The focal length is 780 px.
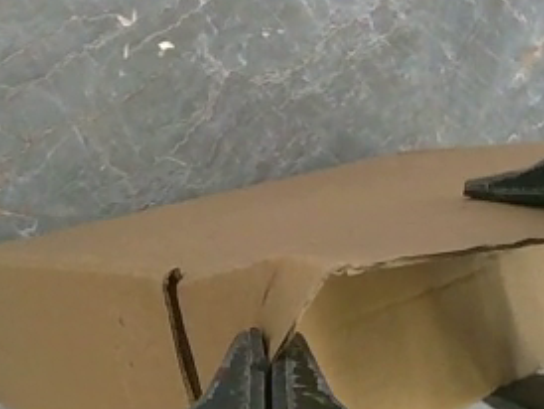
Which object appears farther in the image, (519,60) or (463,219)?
(519,60)

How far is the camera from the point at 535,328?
248 mm

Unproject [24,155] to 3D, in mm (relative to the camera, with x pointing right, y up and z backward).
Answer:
(-119, 23, -380)

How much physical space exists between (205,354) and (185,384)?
0.01 metres

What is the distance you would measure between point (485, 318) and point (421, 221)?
5.3cm

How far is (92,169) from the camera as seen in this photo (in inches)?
15.48

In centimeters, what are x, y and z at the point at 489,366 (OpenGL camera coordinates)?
(6.6, -4.9, -23.3)

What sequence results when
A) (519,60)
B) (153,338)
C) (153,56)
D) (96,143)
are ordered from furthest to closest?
1. (519,60)
2. (153,56)
3. (96,143)
4. (153,338)

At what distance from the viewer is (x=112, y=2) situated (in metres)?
0.42

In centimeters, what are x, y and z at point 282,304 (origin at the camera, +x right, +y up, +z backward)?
(0.2, -1.8, -13.5)

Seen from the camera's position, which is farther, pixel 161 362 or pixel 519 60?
pixel 519 60

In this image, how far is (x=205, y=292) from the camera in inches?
6.44

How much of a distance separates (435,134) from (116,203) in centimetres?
21.9

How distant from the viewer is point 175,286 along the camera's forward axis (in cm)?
17.7

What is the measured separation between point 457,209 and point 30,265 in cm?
13.4

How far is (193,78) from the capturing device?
43.3 cm

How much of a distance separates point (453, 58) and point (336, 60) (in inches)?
3.75

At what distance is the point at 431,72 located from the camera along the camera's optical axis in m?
0.52

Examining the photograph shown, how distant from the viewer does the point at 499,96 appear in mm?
539

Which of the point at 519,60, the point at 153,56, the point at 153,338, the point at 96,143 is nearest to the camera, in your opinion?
the point at 153,338

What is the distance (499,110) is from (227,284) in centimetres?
42.2

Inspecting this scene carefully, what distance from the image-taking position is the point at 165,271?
0.18 meters

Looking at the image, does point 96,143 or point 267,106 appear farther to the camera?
point 267,106
